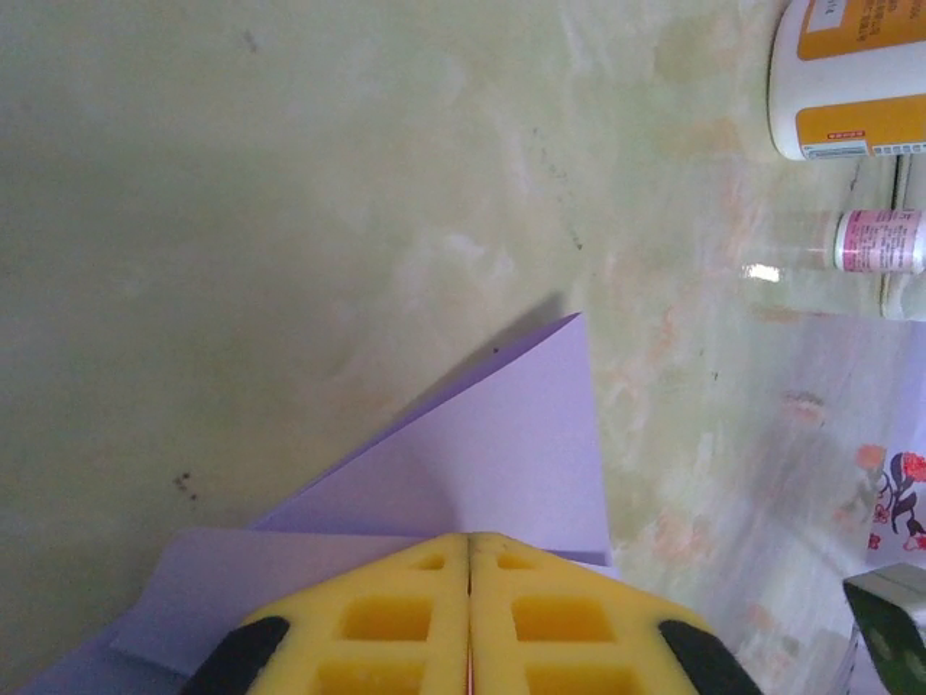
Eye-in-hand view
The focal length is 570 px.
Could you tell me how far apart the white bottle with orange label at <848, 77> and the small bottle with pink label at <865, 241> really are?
0.129 meters.
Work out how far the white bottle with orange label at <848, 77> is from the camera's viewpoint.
0.157 meters.
